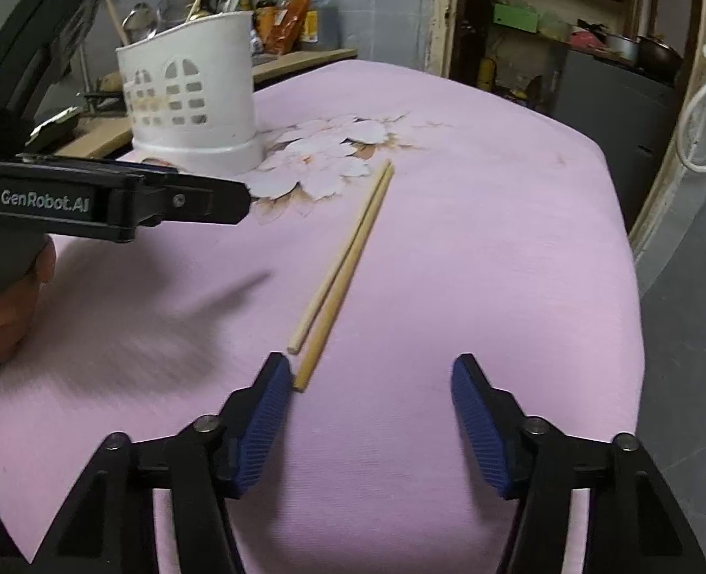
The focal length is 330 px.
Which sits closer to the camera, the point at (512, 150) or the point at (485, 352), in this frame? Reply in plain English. It looks like the point at (485, 352) is nearer.
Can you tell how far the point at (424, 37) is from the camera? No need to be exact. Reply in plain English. Its depth is about 26 inches.
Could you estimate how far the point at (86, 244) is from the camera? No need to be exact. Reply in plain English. 7 inches from the camera.
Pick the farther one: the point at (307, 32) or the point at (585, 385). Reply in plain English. That's the point at (307, 32).
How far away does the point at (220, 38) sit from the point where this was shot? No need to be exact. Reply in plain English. Roughly 7 inches from the viewpoint.
